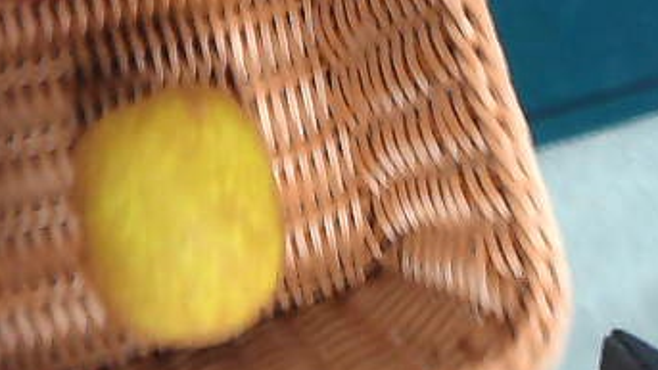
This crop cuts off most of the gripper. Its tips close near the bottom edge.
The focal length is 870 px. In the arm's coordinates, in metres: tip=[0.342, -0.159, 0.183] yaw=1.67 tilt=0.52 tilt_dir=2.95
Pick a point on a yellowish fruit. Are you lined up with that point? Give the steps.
Yellowish fruit: at (177, 213)
Where the gripper would land: (221, 320)
Error right in the image ≈ -0.011 m
Error up in the image ≈ 0.027 m
Image right, in the arm's axes = (cos(yaw), sin(yaw)) = (cos(1.67), sin(1.67)) = (-0.099, 0.995)
Image up, in the arm's axes = (-sin(yaw), cos(yaw)) = (-0.995, -0.099)
Move = error right × image right + error up × image up = -0.011 × (-0.099, 0.995) + 0.027 × (-0.995, -0.099) = (-0.026, -0.014) m
Goal = tip + move = (0.342, -0.159) + (-0.026, -0.014) = (0.316, -0.173) m
Length of the move = √((-0.026)² + (-0.014)²) = 0.030 m
Lined up (within 0.02 m)? 0.030 ≥ 0.02, so no
